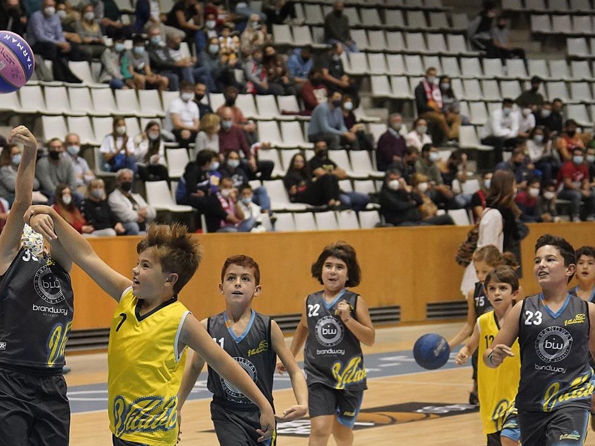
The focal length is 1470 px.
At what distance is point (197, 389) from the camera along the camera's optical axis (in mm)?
16407

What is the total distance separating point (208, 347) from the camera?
6154mm

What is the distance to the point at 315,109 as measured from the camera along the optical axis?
80.5 feet

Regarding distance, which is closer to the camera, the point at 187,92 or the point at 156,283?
the point at 156,283

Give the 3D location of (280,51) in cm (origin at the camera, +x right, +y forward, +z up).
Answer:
(-31, 2718, 316)

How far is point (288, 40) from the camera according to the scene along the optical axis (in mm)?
27355

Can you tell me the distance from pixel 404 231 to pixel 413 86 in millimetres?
6054

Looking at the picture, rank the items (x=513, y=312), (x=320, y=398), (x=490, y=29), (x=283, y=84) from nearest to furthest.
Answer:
(x=513, y=312), (x=320, y=398), (x=283, y=84), (x=490, y=29)

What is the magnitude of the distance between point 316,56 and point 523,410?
19.6 metres

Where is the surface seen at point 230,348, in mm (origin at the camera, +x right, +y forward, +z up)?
(-365, 8000, -689)

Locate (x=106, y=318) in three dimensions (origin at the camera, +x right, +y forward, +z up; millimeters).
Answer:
(-2555, 19531, -1284)

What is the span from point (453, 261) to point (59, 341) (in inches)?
697

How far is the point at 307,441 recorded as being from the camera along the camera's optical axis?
12.6m

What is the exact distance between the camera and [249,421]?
759 cm

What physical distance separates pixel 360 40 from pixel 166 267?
920 inches

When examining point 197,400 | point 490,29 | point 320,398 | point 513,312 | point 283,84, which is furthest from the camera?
point 490,29

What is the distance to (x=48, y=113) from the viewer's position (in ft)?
70.3

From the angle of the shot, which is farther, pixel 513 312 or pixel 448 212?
pixel 448 212

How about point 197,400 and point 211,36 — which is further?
point 211,36

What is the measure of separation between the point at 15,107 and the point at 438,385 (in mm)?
8090

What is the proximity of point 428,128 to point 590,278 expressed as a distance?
15.6 metres

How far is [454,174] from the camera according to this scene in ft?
83.0

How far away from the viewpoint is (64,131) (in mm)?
21299
